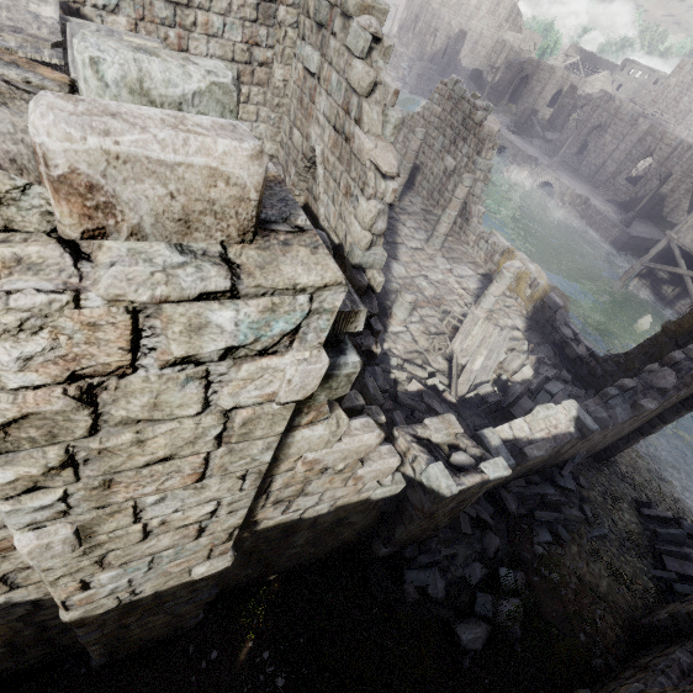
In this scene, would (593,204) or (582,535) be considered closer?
(582,535)

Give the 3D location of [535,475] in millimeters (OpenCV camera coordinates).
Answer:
(4944, 3361, 10322)

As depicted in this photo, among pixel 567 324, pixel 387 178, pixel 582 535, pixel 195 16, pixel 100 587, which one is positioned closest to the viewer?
pixel 100 587

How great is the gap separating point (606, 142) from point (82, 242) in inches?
2023

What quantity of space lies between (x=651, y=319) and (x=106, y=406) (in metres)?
31.9

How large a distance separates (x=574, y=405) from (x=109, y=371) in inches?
375

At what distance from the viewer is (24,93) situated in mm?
1248

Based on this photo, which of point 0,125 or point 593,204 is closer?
point 0,125

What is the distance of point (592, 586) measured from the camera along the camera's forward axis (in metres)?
9.15

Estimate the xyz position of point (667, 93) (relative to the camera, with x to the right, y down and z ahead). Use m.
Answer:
(42.39, -33.45, 51.60)

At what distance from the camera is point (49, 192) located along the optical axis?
1.12 meters

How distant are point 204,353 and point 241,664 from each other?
7.05 metres

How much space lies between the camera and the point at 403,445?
636cm

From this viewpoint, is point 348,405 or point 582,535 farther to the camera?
point 582,535

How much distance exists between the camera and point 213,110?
1589mm

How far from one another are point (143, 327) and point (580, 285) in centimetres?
3168

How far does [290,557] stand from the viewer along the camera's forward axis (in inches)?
252

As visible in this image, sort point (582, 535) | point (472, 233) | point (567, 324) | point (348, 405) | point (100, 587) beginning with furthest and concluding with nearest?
point (472, 233)
point (567, 324)
point (582, 535)
point (348, 405)
point (100, 587)

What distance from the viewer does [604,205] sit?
3683 centimetres

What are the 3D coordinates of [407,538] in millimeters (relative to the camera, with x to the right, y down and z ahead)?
(1094, 3433, 7101)

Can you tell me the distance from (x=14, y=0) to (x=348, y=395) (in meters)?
7.02

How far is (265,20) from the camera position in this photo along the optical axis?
8.91 meters

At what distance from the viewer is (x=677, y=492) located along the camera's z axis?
49.0 ft
